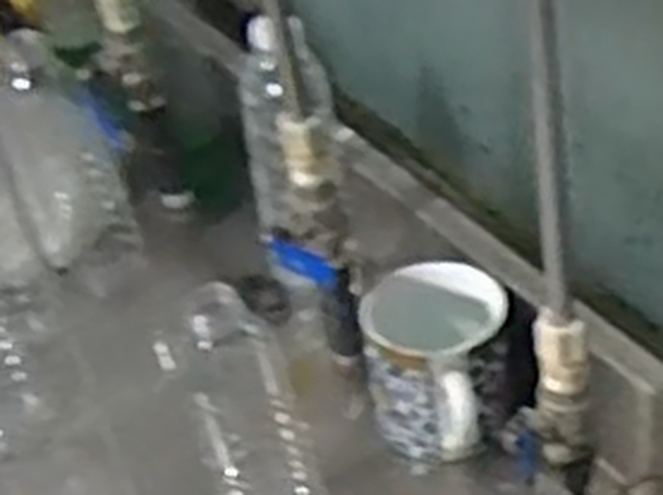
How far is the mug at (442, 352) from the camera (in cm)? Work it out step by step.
Edges: (433, 261), (433, 466)
Actual size ≈ 13.2 cm
Size in the image = 466 - 261 = 205 px
Focal length ≈ 1410 px
Distance = focal length * actual size / size in the image = 1410 * 13.2 / 205 = 90.8 cm
